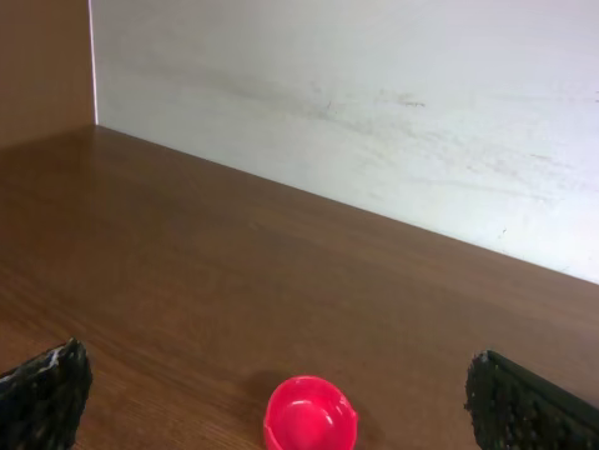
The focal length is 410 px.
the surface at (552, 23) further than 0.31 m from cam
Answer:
yes
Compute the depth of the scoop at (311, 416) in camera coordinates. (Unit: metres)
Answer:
0.279 m
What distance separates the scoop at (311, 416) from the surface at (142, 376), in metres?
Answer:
0.124 m
